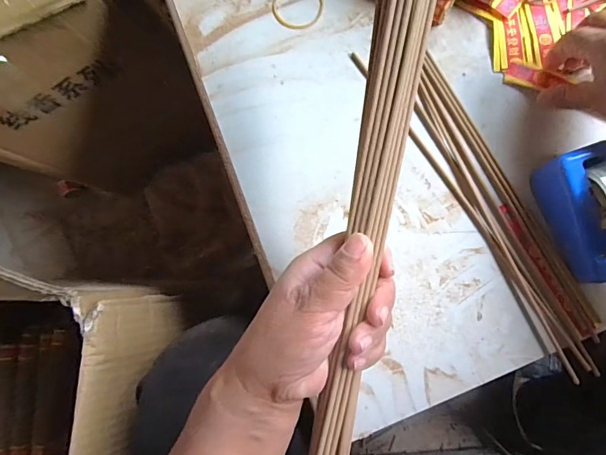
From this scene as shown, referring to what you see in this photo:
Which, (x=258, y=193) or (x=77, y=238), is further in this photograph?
(x=77, y=238)

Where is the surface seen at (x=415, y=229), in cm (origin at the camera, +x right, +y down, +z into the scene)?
(9.4, 0.1, 32.5)

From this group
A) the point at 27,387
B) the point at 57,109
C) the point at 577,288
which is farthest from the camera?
the point at 27,387

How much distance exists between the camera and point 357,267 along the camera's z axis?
22.6 cm

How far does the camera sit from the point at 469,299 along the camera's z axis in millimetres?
313

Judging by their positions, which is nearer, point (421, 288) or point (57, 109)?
point (421, 288)

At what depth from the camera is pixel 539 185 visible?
0.997 ft

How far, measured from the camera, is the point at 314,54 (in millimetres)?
353

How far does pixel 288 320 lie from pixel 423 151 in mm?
184

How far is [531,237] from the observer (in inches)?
12.12

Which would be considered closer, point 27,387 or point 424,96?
point 424,96

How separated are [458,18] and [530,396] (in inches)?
21.58

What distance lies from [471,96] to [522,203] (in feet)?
0.335

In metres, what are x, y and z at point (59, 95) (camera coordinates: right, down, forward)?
(-0.285, -0.161, 0.543)

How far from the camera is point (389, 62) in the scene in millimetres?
218

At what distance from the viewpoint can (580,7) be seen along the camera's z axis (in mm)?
320

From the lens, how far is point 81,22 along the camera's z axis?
473 millimetres

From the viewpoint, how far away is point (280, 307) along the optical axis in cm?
23.6

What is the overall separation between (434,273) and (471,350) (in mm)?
66

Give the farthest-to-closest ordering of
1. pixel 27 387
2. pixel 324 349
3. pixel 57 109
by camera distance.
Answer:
pixel 27 387 > pixel 57 109 > pixel 324 349

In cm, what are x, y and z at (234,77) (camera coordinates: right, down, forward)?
(-5.5, -12.9, 36.0)

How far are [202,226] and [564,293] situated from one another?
0.587 m

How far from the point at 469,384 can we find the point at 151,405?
0.838 feet
